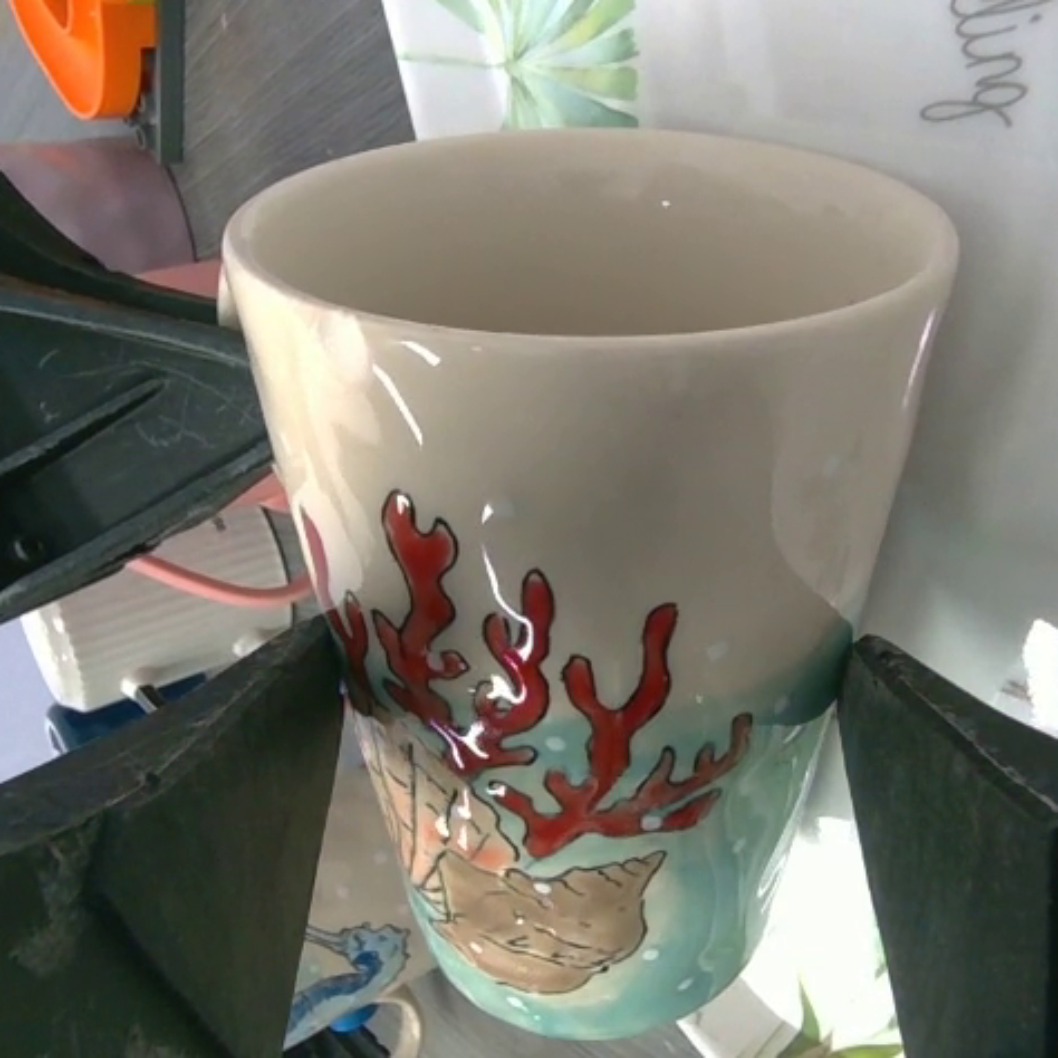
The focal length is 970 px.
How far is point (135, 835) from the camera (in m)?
0.08
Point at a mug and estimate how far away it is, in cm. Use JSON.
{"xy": [748, 275], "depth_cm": 16.1}
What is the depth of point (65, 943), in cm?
6.9
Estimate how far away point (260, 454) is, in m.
0.18
